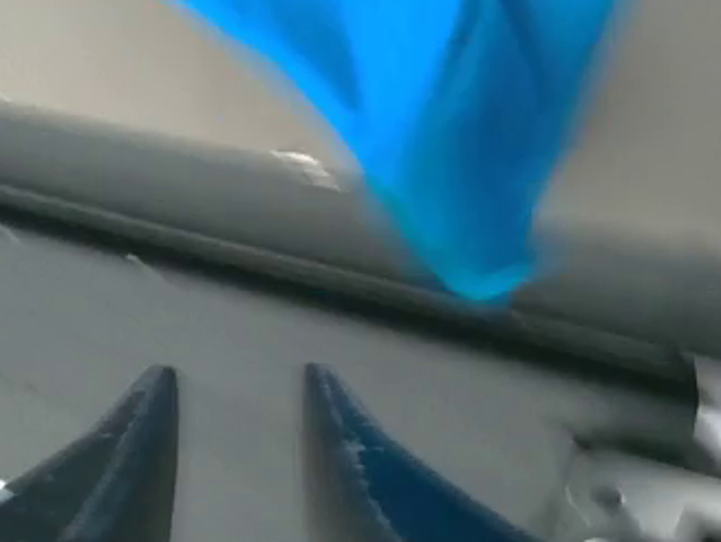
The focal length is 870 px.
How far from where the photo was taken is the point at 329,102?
0.194m

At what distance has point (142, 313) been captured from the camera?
25.2cm

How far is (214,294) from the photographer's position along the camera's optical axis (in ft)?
0.789

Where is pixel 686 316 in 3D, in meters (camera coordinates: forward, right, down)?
(0.200, 0.072, 0.010)

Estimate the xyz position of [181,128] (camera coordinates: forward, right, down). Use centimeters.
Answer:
(21.9, -4.6, -3.7)

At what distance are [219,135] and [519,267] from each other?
0.263 feet

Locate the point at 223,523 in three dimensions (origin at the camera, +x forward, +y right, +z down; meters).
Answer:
(0.283, -0.045, 0.084)

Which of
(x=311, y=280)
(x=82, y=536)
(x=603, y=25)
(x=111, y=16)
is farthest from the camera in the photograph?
(x=311, y=280)

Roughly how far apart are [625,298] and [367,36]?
3.25 inches

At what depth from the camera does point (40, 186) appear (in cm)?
25.6

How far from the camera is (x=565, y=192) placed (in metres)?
0.194

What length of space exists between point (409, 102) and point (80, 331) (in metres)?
0.136

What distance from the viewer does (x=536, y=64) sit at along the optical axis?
18.0 cm

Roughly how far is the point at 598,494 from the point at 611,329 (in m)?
0.043

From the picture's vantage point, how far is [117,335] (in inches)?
10.20

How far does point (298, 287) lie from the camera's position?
0.773 ft

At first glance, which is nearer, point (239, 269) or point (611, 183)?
point (611, 183)

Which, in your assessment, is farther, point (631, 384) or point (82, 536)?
point (631, 384)

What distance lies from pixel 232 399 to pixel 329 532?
0.535 ft

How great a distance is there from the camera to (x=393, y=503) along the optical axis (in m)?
0.088

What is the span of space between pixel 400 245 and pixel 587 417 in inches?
2.42

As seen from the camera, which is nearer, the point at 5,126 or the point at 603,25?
the point at 603,25

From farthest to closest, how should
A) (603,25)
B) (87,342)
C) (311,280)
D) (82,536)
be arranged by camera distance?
(87,342) → (311,280) → (603,25) → (82,536)
